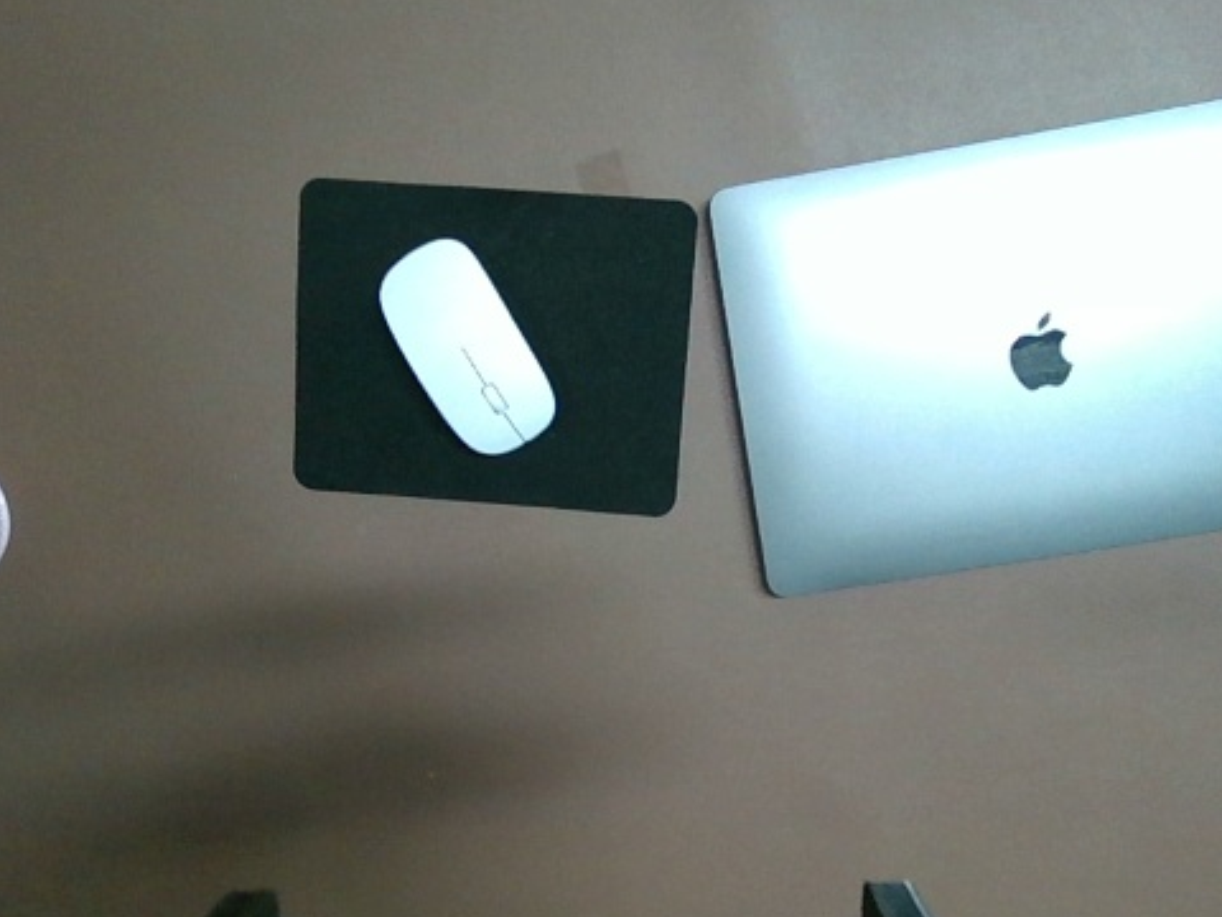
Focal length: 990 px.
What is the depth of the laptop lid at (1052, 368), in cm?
49.7
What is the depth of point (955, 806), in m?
0.544
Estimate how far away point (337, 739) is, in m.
0.557
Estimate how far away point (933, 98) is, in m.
0.486
